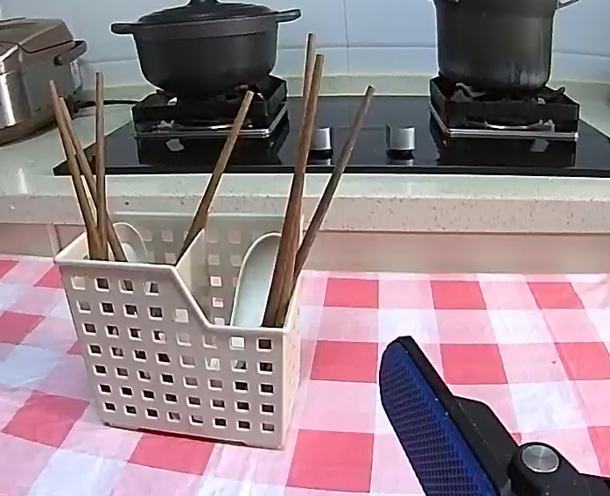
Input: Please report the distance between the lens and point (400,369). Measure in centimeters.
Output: 11.9 centimeters
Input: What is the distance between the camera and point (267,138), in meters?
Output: 0.752 meters
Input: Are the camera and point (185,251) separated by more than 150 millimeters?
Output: yes
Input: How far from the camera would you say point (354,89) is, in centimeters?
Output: 104.5 centimeters
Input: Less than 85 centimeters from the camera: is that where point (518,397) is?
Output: yes
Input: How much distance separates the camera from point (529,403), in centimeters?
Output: 39.8 centimeters
